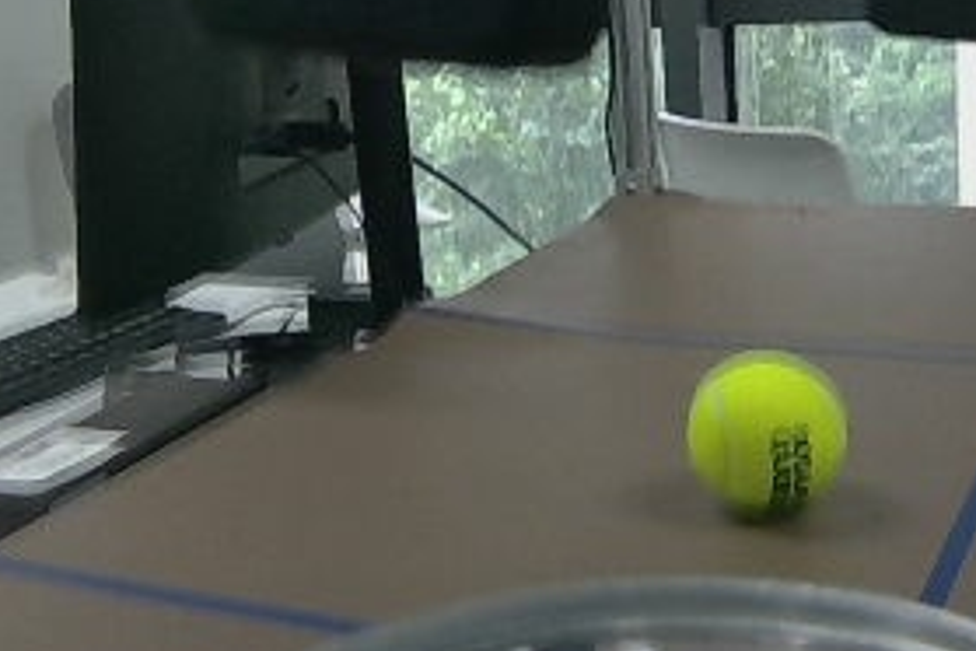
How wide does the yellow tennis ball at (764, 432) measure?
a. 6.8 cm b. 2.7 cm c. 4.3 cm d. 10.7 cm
a
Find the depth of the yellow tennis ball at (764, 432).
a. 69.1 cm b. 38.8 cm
a
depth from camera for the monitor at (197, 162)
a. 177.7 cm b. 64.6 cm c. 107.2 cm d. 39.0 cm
c
